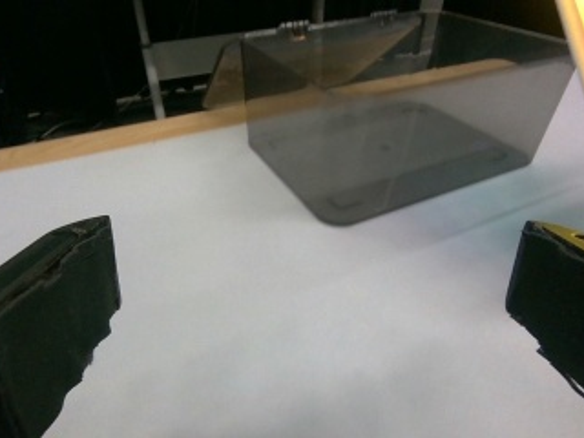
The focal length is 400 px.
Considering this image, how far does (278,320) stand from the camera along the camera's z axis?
226mm

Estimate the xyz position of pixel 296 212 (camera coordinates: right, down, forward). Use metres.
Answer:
(0.003, -0.005, 0.306)

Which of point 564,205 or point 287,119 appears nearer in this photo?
point 287,119

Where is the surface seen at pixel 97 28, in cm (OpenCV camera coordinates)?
(-70.1, -68.8, 139.1)

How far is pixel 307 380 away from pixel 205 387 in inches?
2.00

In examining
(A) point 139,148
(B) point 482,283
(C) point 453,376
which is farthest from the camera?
(A) point 139,148

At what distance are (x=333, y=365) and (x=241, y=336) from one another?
0.051 m

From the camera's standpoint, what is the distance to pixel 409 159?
284mm

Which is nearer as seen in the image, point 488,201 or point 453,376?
point 453,376

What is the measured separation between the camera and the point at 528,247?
0.256ft

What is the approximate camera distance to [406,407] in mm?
188

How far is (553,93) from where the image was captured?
1.045 feet

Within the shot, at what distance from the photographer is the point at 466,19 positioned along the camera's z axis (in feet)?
1.287

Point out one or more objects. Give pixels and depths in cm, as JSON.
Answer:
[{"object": "box", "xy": [398, 128], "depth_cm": 26.2}]

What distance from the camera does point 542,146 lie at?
394mm

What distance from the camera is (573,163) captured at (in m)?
0.369

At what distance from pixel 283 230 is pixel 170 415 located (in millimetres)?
144

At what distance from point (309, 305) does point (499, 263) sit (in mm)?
131
